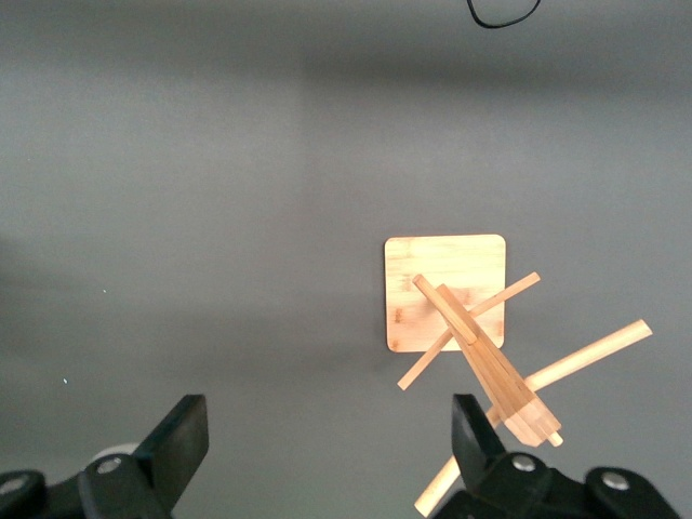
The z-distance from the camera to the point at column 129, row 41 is 55 centimetres.
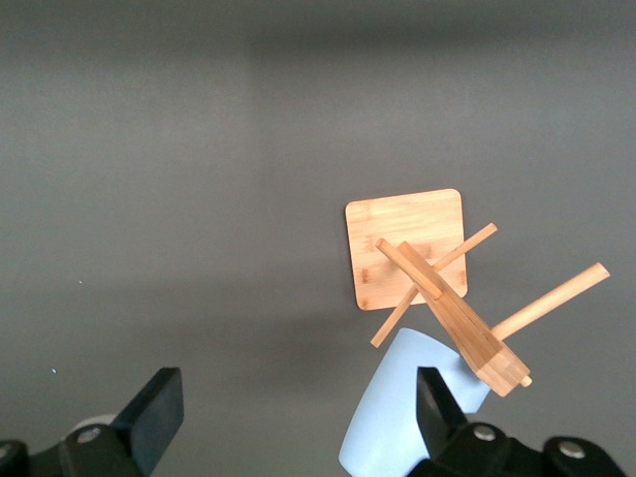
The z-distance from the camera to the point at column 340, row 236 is 58 centimetres.
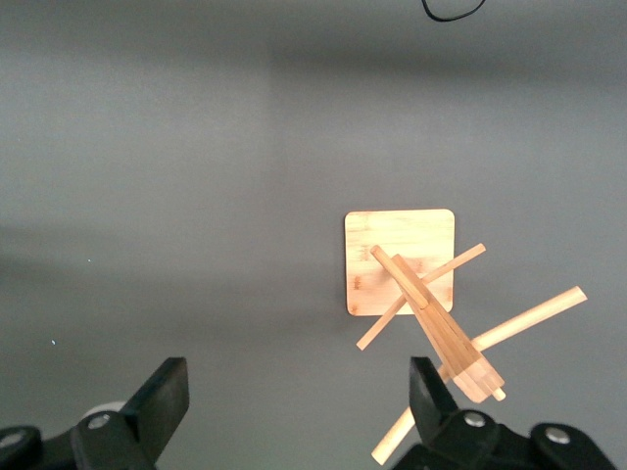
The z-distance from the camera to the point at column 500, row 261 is 58 centimetres.
